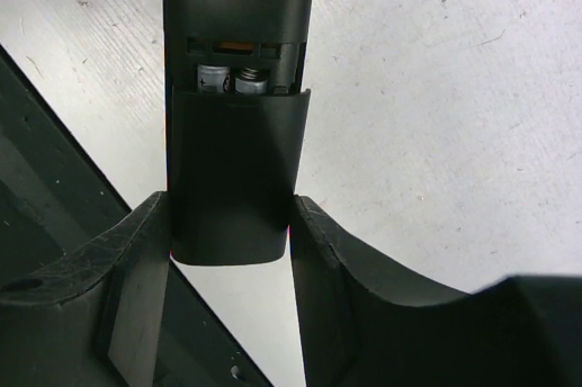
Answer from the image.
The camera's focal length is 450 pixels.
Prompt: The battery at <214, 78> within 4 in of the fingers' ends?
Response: Yes

